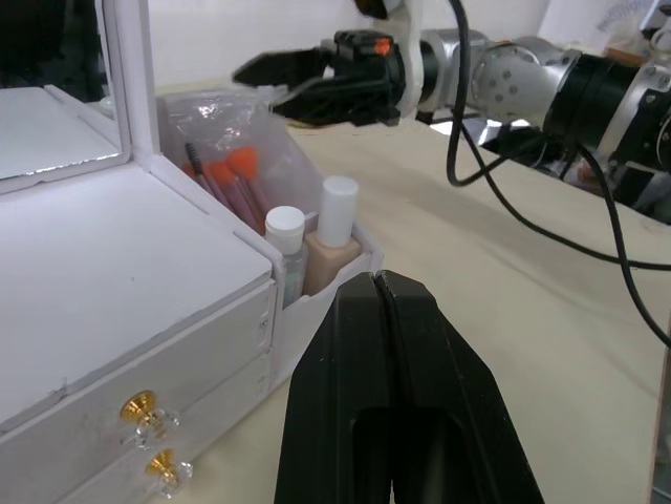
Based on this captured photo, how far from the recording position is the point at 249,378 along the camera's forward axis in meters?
0.22

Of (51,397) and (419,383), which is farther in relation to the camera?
(51,397)

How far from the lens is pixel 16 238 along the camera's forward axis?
0.19 metres

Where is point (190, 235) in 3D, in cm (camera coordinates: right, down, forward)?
(-7.4, -0.7, 21.3)

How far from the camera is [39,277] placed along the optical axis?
175mm

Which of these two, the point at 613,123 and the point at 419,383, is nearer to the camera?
the point at 419,383

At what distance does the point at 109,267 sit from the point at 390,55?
0.762 ft

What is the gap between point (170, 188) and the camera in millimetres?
242

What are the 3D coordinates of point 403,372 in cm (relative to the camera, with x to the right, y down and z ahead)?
(1.1, 1.9, 6.3)

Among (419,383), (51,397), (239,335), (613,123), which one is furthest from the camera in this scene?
(613,123)

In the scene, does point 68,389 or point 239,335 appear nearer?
point 68,389

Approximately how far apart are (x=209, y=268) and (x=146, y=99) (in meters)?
0.10

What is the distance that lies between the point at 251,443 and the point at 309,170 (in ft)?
0.61

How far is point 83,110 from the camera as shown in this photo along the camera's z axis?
247 millimetres

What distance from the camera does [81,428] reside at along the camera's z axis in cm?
14.3

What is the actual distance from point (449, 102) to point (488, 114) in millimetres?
32

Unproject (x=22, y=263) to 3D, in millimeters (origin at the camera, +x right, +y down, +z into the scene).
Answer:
(-137, 6, 180)

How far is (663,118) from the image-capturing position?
0.26 meters

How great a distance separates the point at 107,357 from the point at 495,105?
307 millimetres

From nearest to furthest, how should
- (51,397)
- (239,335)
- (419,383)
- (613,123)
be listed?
(419,383) → (51,397) → (239,335) → (613,123)

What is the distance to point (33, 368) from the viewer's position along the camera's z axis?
0.14 meters

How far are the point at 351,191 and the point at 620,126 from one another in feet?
0.61

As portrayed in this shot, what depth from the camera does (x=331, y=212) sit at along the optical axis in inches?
10.77
